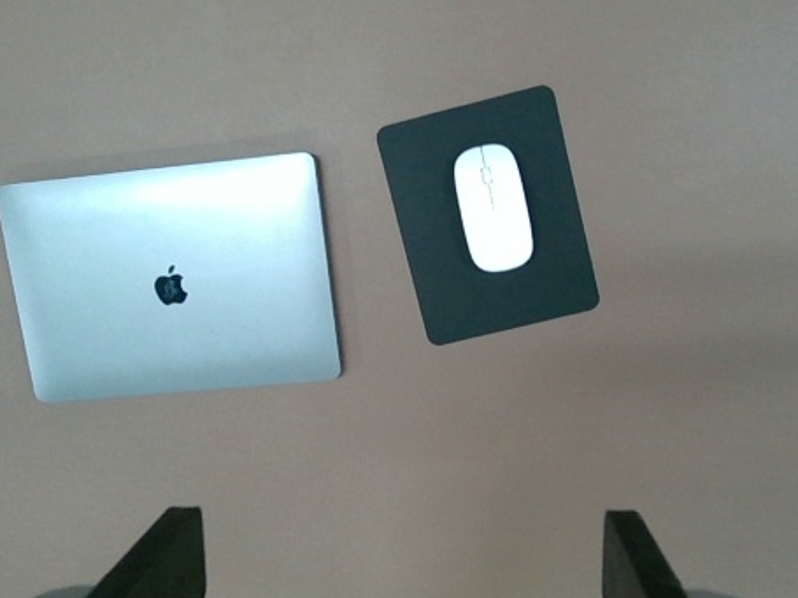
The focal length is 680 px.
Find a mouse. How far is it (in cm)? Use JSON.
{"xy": [488, 179], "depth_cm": 59.4}
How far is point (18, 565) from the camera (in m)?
0.689
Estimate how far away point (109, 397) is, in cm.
65.4
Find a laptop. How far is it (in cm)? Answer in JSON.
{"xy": [172, 279], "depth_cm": 63.2}
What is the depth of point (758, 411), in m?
0.639
